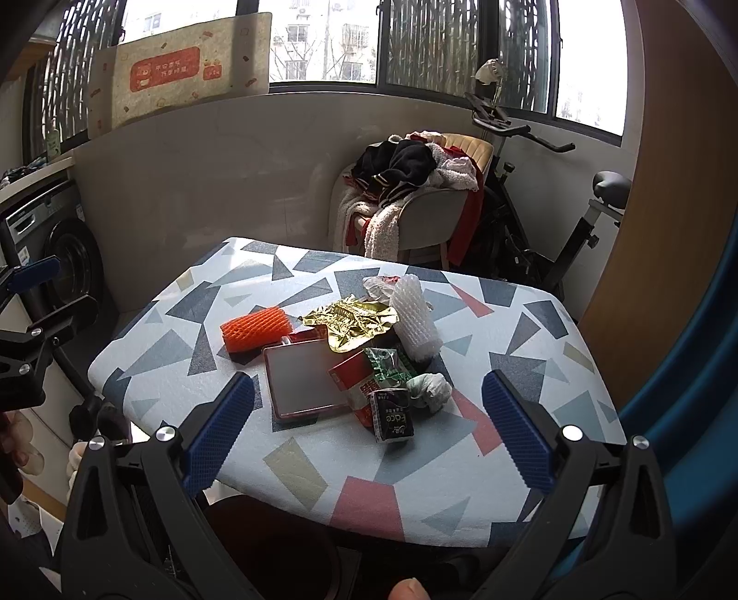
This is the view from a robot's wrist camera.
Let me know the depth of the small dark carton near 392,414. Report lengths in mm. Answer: 325
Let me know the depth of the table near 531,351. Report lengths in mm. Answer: 463
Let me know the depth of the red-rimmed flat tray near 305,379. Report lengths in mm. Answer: 359
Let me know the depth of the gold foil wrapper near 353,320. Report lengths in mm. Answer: 407
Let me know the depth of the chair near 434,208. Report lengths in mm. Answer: 980
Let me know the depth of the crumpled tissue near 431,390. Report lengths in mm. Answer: 349
